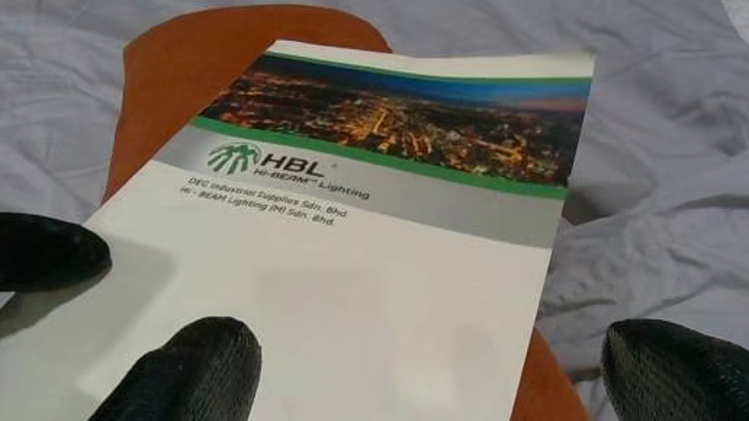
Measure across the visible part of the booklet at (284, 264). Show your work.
Physical size ≈ 12.2 cm
Edge pixels: (93, 215), (530, 329)
Apparent size = √((530 - 93)² + (329 - 215)²) = 452 px
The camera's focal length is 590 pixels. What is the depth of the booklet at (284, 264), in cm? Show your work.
Distance from the camera = focal length · physical size / apparent size = 590 · 12.2 / 452 = 15.9 cm
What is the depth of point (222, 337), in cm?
9.1
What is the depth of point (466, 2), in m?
0.355
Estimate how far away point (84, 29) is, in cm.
36.4
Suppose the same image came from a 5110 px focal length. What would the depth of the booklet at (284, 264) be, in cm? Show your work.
Distance from the camera = focal length · physical size / apparent size = 5110 · 12.2 / 452 = 137.9 cm
